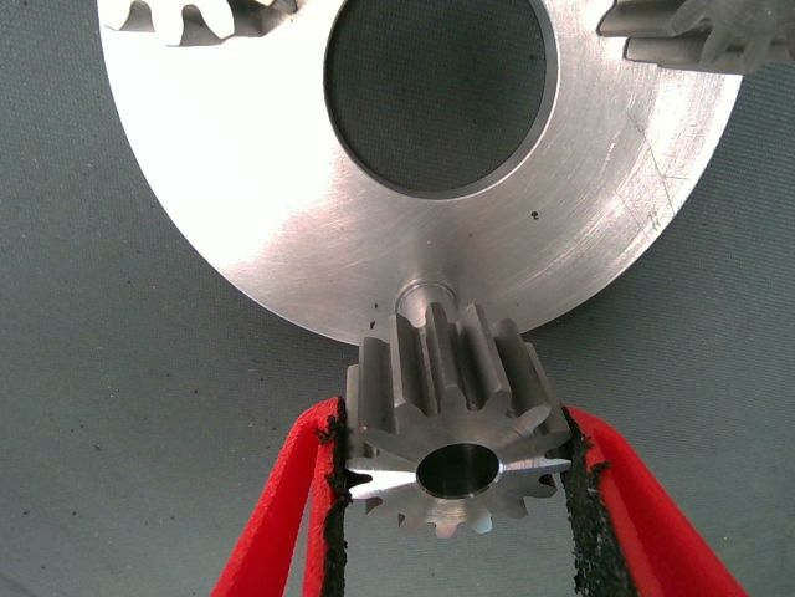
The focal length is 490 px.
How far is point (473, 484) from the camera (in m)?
0.09
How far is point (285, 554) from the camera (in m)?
0.07
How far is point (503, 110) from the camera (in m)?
0.11
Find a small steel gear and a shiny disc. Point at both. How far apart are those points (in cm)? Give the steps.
Small steel gear: at (449, 429), depth ≈ 8.0 cm
Shiny disc: at (275, 187), depth ≈ 10.9 cm
Difference across the image ≈ 6.0 cm
Depth difference = 10.9 - 8.0 = 2.9 cm
Straight-line distance = √(difference across the image² + depth difference²) = √(6.0² + 2.9²) = 6.7 cm
